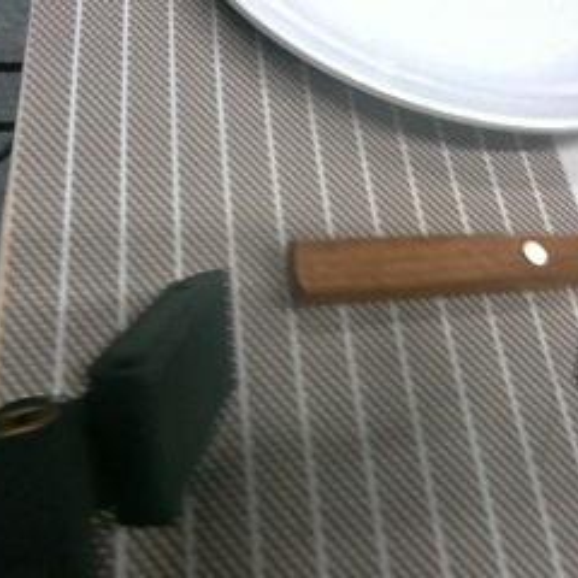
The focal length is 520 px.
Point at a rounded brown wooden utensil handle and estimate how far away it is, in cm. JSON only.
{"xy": [393, 268], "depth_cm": 12.2}
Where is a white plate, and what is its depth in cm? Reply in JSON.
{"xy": [518, 66], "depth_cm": 17.4}
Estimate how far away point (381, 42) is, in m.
0.166
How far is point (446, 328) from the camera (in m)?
0.133
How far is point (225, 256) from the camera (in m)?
0.130
